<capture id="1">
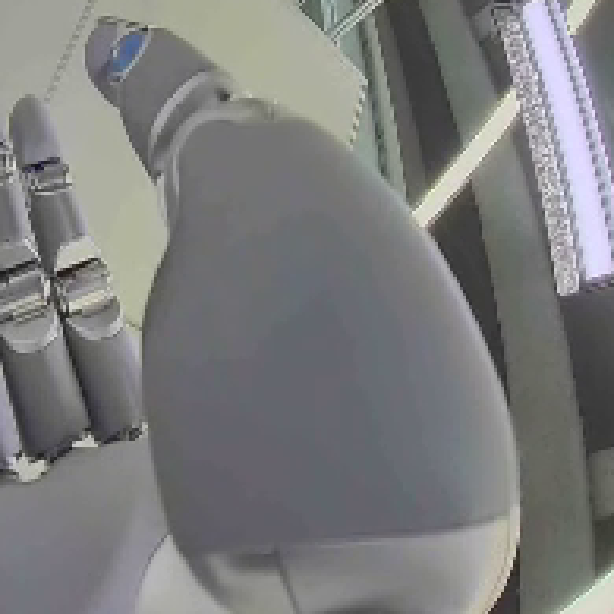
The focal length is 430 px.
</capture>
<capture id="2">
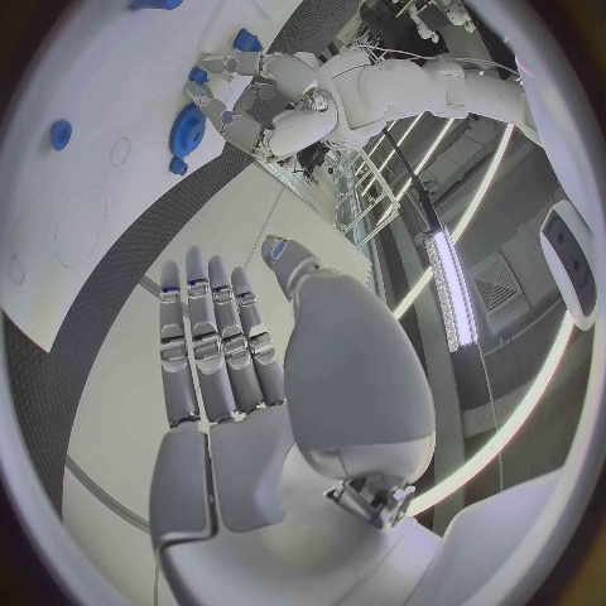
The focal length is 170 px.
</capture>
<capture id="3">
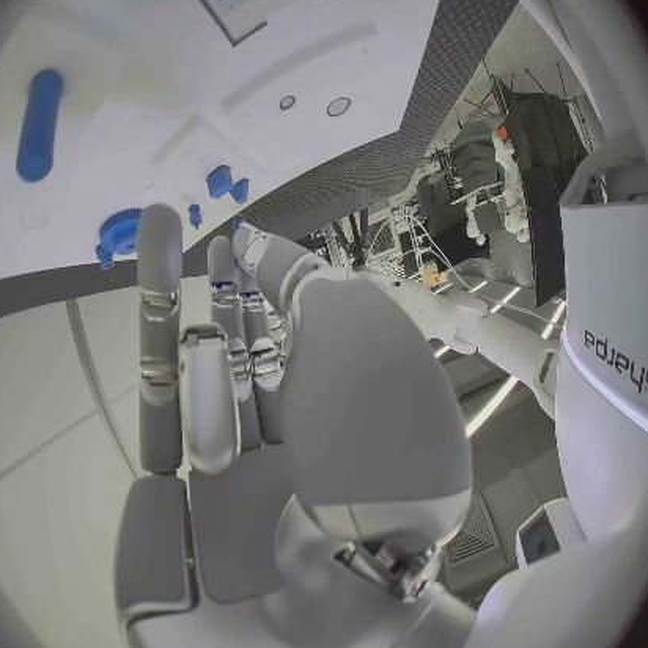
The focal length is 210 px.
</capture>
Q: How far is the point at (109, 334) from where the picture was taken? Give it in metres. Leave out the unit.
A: 0.63
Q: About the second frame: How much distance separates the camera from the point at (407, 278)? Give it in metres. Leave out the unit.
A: 2.03
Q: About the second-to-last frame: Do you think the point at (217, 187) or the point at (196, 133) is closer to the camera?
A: point at (196, 133)
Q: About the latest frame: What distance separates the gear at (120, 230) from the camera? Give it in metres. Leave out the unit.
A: 0.14
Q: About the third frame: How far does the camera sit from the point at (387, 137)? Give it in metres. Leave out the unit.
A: 0.23
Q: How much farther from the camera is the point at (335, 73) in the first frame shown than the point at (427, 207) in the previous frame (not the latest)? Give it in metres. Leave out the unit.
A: 0.74
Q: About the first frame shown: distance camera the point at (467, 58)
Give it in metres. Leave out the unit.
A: 2.21
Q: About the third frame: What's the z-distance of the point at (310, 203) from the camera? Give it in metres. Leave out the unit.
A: 0.37
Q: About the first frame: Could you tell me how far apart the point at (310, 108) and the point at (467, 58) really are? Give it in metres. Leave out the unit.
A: 1.46
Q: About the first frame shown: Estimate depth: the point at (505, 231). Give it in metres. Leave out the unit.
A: 1.99
